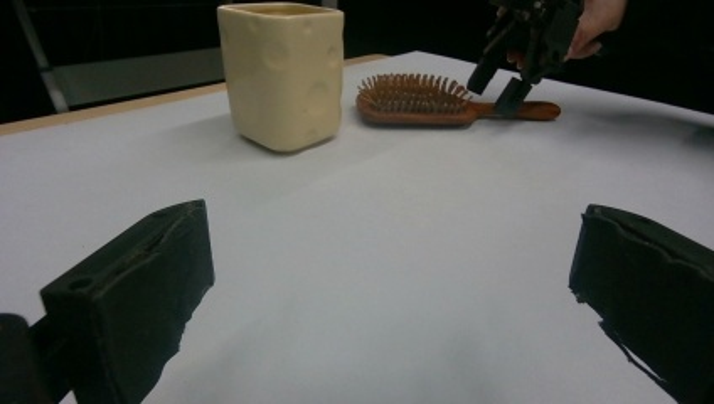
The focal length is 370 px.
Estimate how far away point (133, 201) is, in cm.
25.4
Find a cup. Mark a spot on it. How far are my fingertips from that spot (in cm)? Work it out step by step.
Where the fingertips would meet: pixel (388, 226), depth ≈ 11.4 cm
Cup: pixel (282, 37), depth ≈ 26.6 cm
Forward = object depth − fingertip depth = 26.6 − 11.4 = 15.2 cm
Right of the fingertips ≈ -6.4 cm
Down from the fingertips ≈ -12.8 cm
Straight-line distance = √(forward² + right² + down²) = √(15.2² + (-6.4)² + (-12.8)²) = 20.9 cm
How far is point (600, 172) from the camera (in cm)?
32.7
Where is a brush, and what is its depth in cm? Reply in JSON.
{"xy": [413, 98], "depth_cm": 39.9}
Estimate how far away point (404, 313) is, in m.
0.185
